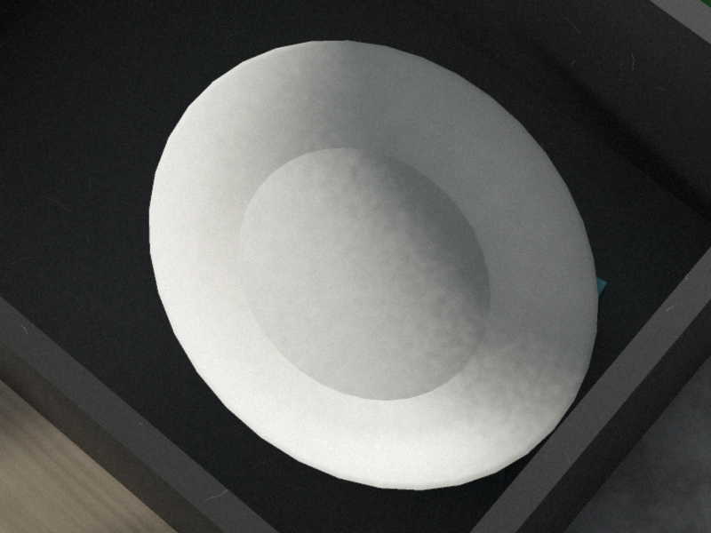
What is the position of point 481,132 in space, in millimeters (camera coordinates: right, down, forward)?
(59, -62, 913)

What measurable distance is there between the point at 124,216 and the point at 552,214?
22.2 centimetres

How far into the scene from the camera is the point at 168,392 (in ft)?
3.130

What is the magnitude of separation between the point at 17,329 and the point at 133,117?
0.236 m

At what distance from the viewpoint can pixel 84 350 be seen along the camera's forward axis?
3.159 ft

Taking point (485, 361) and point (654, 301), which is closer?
point (485, 361)

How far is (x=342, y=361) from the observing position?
85.2cm

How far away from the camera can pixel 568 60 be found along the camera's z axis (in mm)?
939

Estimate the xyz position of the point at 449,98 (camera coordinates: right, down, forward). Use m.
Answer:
(0.044, -0.079, 0.912)

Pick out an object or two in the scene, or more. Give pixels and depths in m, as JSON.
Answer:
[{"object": "plate", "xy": [373, 265], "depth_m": 0.877}]

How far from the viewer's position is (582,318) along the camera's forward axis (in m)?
0.889

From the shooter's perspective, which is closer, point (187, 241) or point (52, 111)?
point (187, 241)

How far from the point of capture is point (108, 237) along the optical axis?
982 millimetres

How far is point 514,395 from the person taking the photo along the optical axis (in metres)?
0.867

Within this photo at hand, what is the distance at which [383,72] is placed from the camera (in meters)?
0.903

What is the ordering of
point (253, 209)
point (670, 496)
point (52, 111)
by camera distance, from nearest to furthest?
point (253, 209)
point (670, 496)
point (52, 111)

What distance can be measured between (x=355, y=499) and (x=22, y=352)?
0.212 meters

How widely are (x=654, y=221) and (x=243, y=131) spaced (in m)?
0.228
